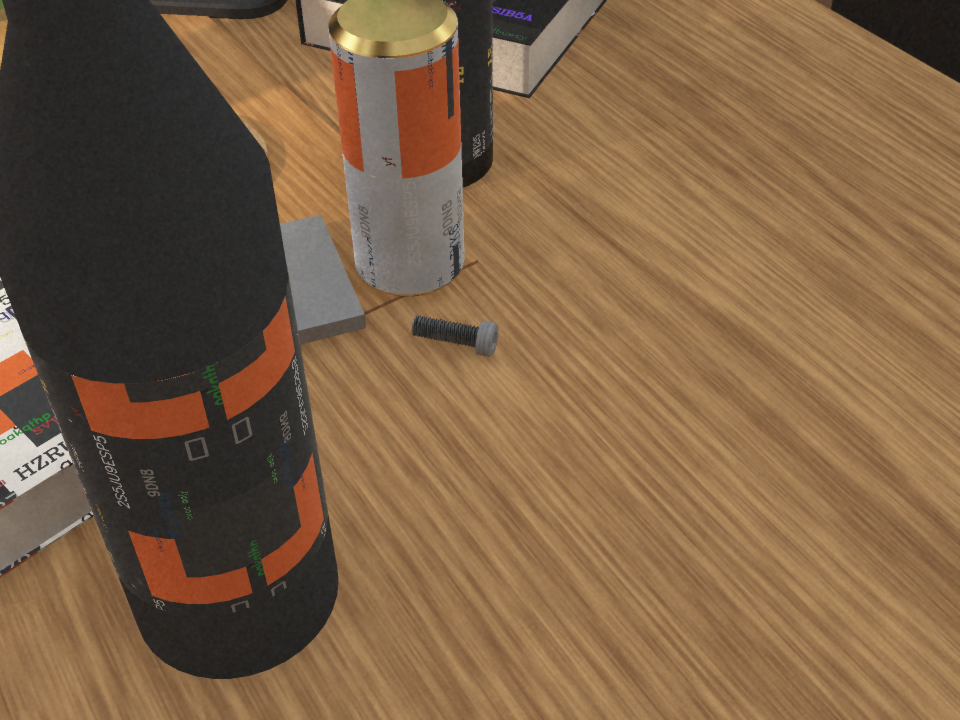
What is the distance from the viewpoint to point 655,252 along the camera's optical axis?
1.905ft

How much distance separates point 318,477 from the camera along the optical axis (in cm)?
39.4

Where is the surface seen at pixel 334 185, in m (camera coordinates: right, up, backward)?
(-0.077, 0.092, -0.620)

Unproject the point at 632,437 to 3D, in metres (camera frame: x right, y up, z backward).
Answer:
(0.064, -0.033, -0.494)

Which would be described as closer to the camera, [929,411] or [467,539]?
[467,539]

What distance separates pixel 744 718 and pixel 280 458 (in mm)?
183

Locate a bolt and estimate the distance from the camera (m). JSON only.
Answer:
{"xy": [458, 333], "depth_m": 0.525}

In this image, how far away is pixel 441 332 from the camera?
52.8 centimetres

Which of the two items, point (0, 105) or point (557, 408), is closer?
point (0, 105)

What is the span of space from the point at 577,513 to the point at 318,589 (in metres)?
0.11

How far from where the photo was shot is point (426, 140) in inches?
19.44

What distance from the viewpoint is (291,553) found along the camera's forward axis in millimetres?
387

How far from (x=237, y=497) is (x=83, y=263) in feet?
0.32

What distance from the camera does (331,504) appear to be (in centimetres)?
47.1

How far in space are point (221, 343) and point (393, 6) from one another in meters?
0.22

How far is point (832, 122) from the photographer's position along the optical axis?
660 millimetres

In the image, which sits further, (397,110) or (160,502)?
(397,110)

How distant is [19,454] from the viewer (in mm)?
445
